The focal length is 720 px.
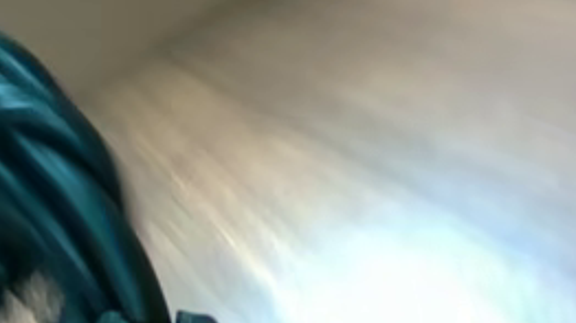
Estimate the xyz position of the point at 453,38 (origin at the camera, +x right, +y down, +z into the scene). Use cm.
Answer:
(15.2, -11.7, 69.4)

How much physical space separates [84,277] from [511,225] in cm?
44.6

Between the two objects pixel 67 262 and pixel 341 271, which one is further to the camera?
pixel 341 271

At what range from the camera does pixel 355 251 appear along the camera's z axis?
537mm

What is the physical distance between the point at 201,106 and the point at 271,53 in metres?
0.099

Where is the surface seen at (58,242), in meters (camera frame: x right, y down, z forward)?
(-0.034, 0.012, 0.102)

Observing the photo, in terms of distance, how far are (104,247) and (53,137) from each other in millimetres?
20

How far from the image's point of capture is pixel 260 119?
706mm

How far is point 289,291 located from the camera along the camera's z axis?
529 mm

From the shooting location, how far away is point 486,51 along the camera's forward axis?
65.8 centimetres

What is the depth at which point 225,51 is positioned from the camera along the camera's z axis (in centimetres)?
83.4

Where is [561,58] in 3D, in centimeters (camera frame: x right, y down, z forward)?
(21.9, -8.6, 61.9)

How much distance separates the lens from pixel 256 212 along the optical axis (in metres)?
0.603

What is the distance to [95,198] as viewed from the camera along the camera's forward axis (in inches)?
4.14

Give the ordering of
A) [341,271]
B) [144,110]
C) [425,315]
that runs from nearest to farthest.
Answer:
[425,315], [341,271], [144,110]

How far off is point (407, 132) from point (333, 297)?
0.553ft

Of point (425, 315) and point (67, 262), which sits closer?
point (67, 262)

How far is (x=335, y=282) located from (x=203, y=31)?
1.535 ft

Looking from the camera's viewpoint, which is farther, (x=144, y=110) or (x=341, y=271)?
(x=144, y=110)

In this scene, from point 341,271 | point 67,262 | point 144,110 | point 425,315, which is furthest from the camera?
point 144,110

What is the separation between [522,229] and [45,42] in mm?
591

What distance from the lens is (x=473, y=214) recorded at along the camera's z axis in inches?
20.76

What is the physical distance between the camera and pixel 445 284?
0.492 meters
